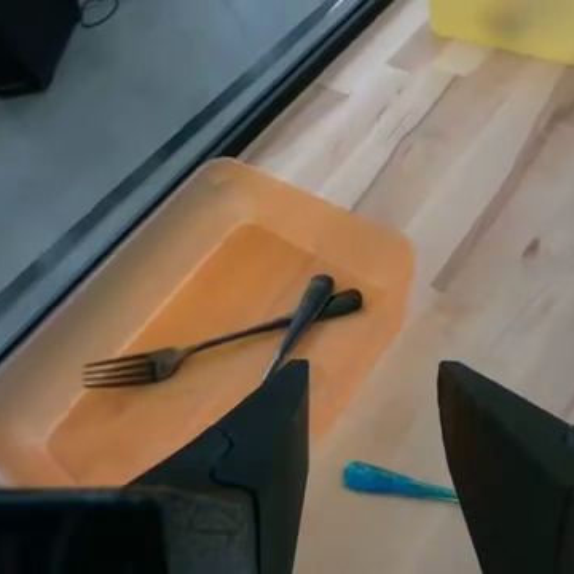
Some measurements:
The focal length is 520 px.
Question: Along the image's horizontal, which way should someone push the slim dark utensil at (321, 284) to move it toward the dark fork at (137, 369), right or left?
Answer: left

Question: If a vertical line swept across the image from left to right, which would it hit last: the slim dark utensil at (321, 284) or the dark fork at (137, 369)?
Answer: the slim dark utensil

